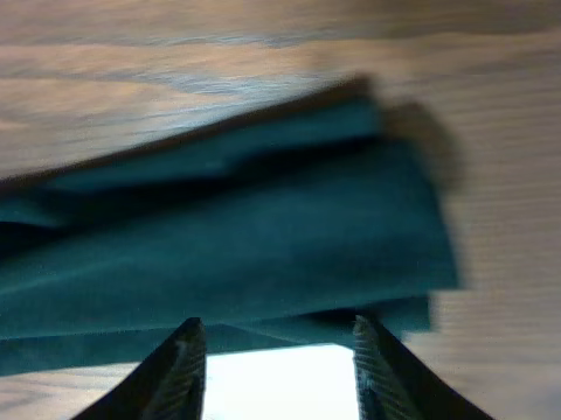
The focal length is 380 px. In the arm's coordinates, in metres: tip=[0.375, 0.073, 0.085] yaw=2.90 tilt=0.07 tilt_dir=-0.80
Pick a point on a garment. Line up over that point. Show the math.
Garment: pixel (258, 225)
Where the gripper would land: (288, 218)
Offset right in the picture ≈ -0.013 m
Offset up in the picture ≈ -0.004 m
Picture right, in the arm's axes = (cos(yaw), sin(yaw)) = (cos(2.90), sin(2.90)) = (-0.971, 0.239)
Picture up, in the arm's axes = (-sin(yaw), cos(yaw)) = (-0.239, -0.971)
Move = offset right × picture right + offset up × picture up = -0.013 × (-0.971, 0.239) + (-0.004) × (-0.239, -0.971) = (0.014, 0.001) m
New position = tip + move = (0.375, 0.073) + (0.014, 0.001) = (0.389, 0.074) m
Length of the move = √(0.014² + 0.001²) = 0.014 m
Lined up already (within 0.02 m)? 0.014 < 0.02, so yes
